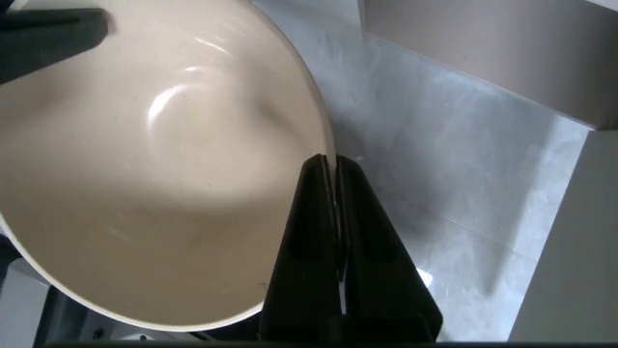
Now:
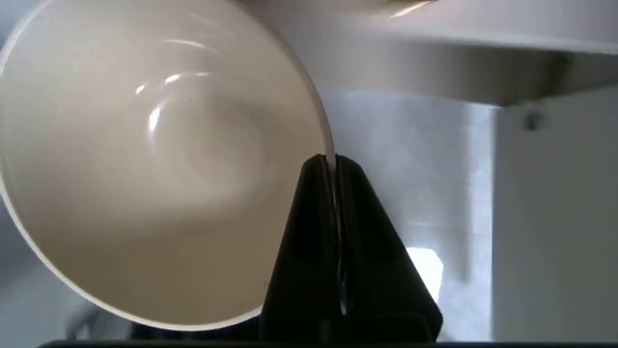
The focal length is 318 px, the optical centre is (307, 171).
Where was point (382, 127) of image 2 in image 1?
[457, 120]
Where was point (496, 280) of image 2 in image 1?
[531, 299]
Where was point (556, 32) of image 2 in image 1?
out of view
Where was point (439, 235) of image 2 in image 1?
[478, 242]
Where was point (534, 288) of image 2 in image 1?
[584, 313]
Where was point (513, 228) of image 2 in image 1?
[573, 251]
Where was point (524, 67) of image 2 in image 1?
out of view
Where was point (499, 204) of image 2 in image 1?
[561, 225]
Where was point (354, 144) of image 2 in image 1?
[423, 129]
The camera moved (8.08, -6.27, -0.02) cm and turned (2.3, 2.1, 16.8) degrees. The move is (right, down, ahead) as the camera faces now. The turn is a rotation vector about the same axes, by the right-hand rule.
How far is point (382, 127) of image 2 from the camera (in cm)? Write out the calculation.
Same point in image 1: (457, 120)
Lens distortion: small
With the camera's turn undone = (457, 120) rotated by (-2.3, -2.1, -16.8) degrees = (423, 95)
Disparity in x = 423 − 382 = 41 px
Pixels from centre = 423 − 307 = 116 px
Depth = (focal length × move right − pixels from centre × move ahead) ÷ disparity = (318 × 8.08 − 116 × (-0.02)) ÷ 41 = (2569.44 − (-2.32)) ÷ 41 = 2571.76 ÷ 41 = 62.7 cm
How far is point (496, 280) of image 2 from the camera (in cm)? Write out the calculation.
Same point in image 1: (531, 299)
Lens distortion: small
With the camera's turn undone = (531, 299) rotated by (-2.3, -2.1, -16.8) degrees = (545, 242)
Disparity in x = 545 − 496 = 49 px
Pixels from centre = 545 − 307 = 238 px
Depth = (focal length × move right − pixels from centre × move ahead) ÷ disparity = (318 × 8.08 − 238 × (-0.02)) ÷ 49 = (2569.44 − (-4.76)) ÷ 49 = 2574.2 ÷ 49 = 52.5 cm
